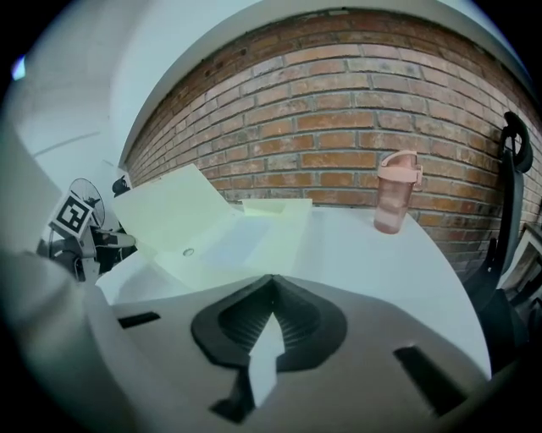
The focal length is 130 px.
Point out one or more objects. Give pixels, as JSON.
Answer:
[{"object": "folder", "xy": [221, 232]}]

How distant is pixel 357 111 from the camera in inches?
10.18

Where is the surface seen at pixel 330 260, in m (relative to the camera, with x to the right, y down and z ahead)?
(0.108, 0.090, 0.220)

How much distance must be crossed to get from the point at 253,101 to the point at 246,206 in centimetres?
37.5

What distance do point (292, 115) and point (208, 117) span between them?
373 millimetres

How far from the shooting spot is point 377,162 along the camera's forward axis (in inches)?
11.61

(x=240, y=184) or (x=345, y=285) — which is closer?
(x=345, y=285)

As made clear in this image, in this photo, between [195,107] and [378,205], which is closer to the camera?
[378,205]

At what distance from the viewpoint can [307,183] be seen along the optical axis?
0.411 meters

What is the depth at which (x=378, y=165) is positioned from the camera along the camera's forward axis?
0.974 ft

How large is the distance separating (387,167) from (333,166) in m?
0.170

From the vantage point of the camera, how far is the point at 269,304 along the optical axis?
96 millimetres

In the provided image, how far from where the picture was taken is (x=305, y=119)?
32.7 cm

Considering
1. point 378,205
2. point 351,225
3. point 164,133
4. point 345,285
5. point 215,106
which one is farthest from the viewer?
point 164,133

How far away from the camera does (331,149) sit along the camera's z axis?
1.105 feet

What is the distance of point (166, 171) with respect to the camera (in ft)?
2.413

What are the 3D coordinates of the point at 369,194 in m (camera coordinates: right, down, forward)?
(0.300, -0.057, 0.340)

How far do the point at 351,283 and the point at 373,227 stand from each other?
184mm
